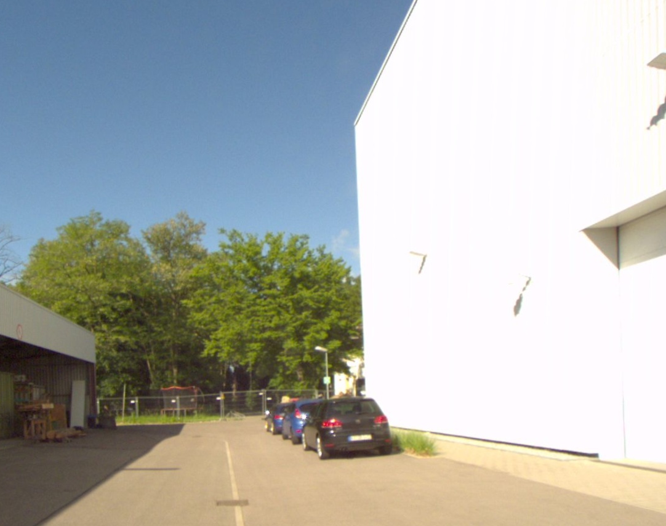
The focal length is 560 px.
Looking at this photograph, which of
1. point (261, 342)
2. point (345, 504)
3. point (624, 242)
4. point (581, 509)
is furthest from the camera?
point (261, 342)

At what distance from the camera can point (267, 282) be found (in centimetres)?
4382

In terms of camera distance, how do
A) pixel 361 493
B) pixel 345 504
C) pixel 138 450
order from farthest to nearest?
pixel 138 450, pixel 361 493, pixel 345 504

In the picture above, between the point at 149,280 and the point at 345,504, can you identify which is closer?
the point at 345,504

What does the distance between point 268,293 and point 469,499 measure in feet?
113

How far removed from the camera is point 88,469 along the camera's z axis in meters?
11.8

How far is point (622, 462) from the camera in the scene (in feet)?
37.1

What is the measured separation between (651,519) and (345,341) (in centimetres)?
3913

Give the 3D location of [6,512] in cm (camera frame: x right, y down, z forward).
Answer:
(-485, 358, 707)

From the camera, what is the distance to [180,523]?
22.7 ft

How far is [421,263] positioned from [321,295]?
22.2 meters

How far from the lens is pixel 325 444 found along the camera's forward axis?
12.7 meters

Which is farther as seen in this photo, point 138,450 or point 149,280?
point 149,280

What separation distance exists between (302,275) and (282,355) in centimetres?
737

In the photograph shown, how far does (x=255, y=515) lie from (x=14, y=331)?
14579 millimetres

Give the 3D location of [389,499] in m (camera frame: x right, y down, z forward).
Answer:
(0.90, 3.63, 8.53)

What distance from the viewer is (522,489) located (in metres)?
9.12

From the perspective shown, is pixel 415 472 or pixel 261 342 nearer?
pixel 415 472

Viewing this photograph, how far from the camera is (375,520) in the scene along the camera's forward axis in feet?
23.5

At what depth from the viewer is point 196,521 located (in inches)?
283

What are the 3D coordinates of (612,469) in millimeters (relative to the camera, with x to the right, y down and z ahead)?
(5042, 3817, 10979)

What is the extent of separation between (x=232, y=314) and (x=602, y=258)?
3216cm

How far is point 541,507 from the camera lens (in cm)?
772
